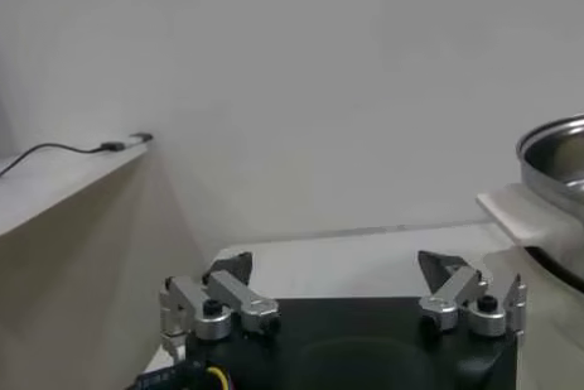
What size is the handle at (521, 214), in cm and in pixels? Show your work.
Actual size ~ 7.9 cm
Edges: (488, 193), (574, 248)
Size in pixels = sqrt((574 - 488)**2 + (248 - 193)**2) = 102 px
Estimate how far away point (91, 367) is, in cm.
87.6
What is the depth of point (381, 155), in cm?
68.8
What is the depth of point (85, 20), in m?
0.685
